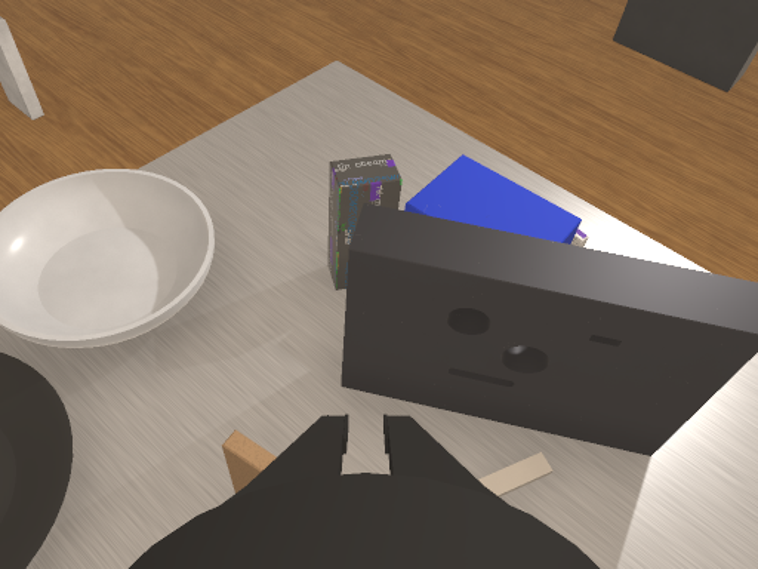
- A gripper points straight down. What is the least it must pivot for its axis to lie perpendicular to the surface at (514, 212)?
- approximately 0 deg
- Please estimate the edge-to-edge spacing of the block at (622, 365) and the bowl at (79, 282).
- approximately 99 millimeters
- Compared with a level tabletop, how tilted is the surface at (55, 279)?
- approximately 0 deg
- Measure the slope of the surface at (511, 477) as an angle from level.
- approximately 1 deg
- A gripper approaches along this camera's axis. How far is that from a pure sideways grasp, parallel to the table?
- approximately 51 deg
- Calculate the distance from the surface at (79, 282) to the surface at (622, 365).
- approximately 343 millimeters
